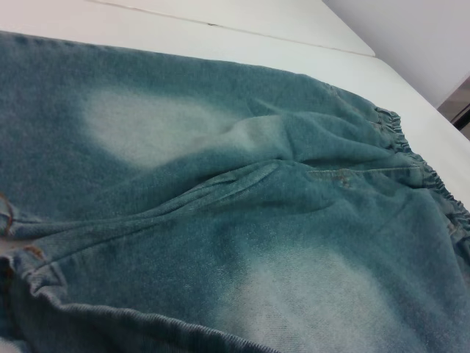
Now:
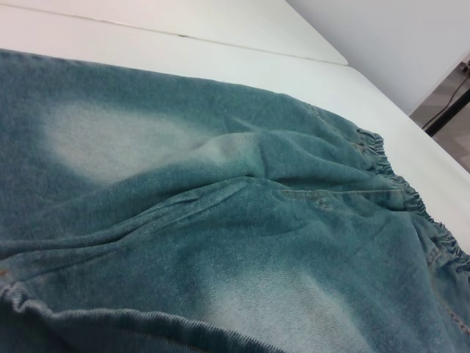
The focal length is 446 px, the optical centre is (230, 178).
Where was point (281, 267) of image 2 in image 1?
[311, 243]
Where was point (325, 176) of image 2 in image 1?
[348, 156]
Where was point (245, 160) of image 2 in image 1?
[274, 144]
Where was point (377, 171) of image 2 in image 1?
[395, 149]
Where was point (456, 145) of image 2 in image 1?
out of view
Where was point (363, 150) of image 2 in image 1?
[382, 128]
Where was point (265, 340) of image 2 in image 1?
[301, 312]
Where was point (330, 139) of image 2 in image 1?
[352, 119]
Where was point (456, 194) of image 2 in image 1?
out of view
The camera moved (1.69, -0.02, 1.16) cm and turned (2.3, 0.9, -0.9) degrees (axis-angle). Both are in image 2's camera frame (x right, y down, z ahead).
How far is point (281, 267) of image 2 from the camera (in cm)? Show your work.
In image 1: (311, 243)
Lens distortion: small
Without the rotation = (311, 243) rotated by (-2.3, -0.9, 0.9) degrees = (303, 262)
Shift in x = 303 − 281 = 22 px
Pixels from centre = 303 − 230 = 73 px
Depth = (focal length × move right − pixels from centre × move ahead) ÷ shift = (446 × 1.69 − 73 × 1.16) ÷ 22 = (753.74 − 84.68) ÷ 22 = 669.06 ÷ 22 = 30.4 cm
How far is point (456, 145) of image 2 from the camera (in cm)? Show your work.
In image 1: out of view, so can't triangulate
Depth by eye ≈ 296.0 cm
